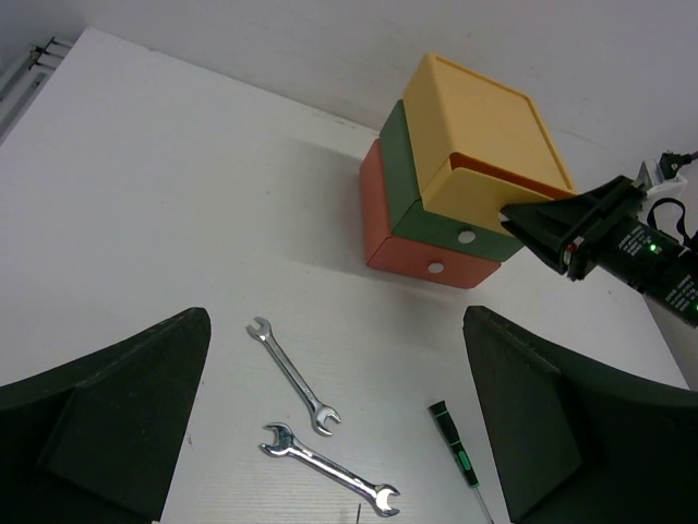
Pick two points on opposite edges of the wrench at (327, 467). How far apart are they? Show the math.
Actual size: about 12.7 cm
Opposite edges: (276, 439), (387, 500)
Apparent size = sqrt((387 - 276)^2 + (500 - 439)^2) = 127 px
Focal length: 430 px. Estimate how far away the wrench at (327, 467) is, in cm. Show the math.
Depth = focal length * actual size / apparent size = 430 * 12.7 / 127 = 43.0 cm
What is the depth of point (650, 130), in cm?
85.8
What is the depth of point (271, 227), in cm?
56.4
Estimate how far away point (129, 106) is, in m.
0.59
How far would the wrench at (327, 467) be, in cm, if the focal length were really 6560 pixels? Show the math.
Depth = focal length * actual size / apparent size = 6560 * 12.7 / 127 = 656.0 cm
